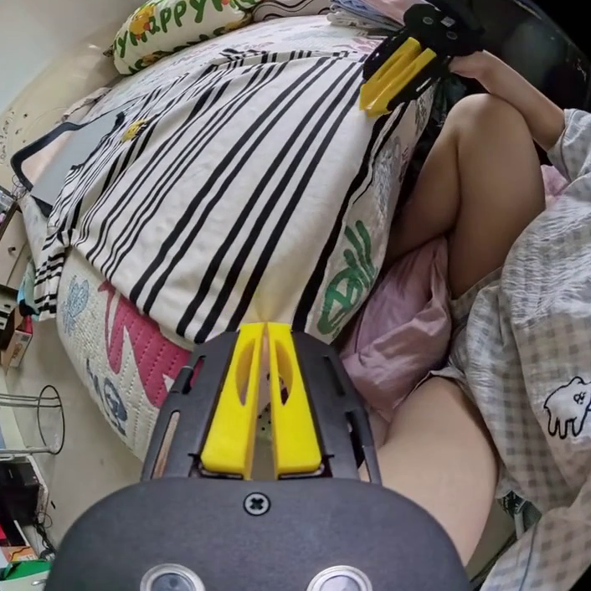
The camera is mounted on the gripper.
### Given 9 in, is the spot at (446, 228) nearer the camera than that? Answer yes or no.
No

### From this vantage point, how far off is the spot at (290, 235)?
~20.3 cm

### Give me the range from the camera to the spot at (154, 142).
~31.0 cm

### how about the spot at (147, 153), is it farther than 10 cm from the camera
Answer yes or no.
Yes

